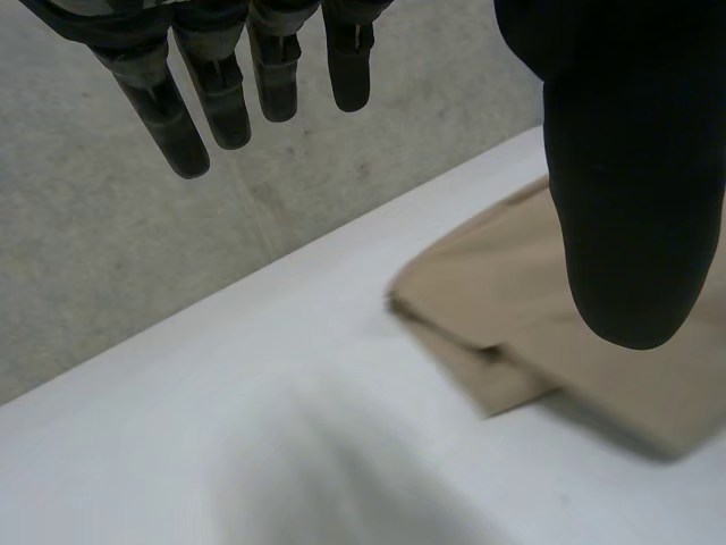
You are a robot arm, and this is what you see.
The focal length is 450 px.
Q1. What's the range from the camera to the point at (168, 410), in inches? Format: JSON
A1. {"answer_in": 16.3}

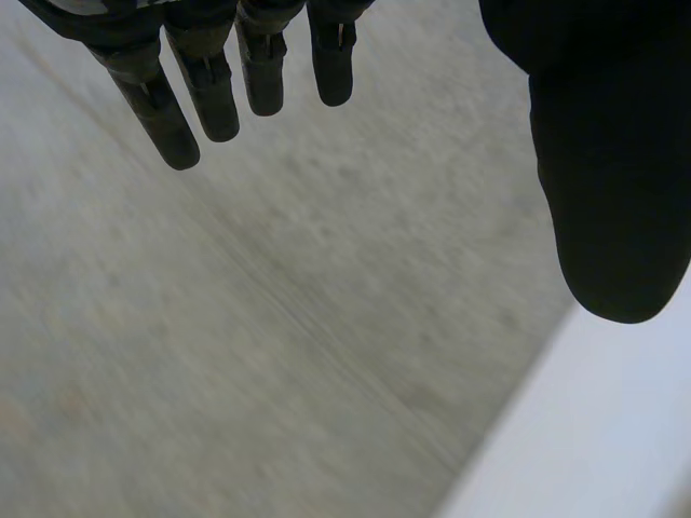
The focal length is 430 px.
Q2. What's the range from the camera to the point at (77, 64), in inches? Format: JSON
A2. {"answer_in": 23.9}

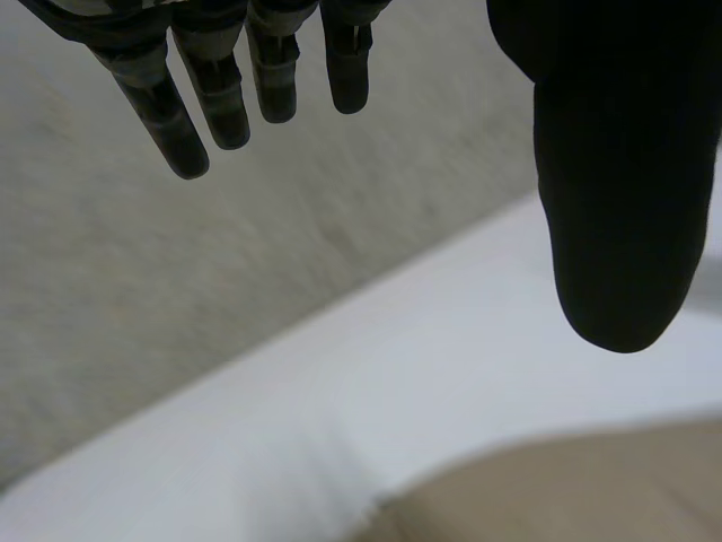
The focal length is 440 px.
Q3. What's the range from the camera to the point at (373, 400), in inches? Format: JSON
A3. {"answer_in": 18.6}

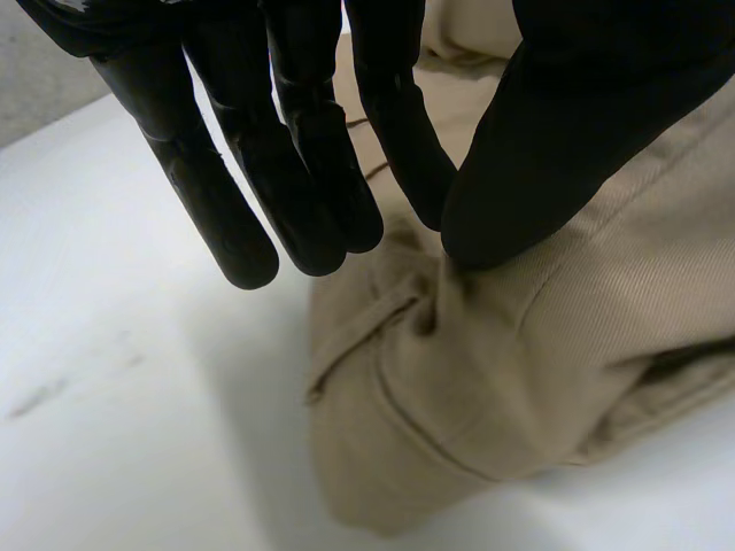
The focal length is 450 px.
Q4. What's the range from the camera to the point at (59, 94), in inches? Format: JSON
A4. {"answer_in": 24.4}

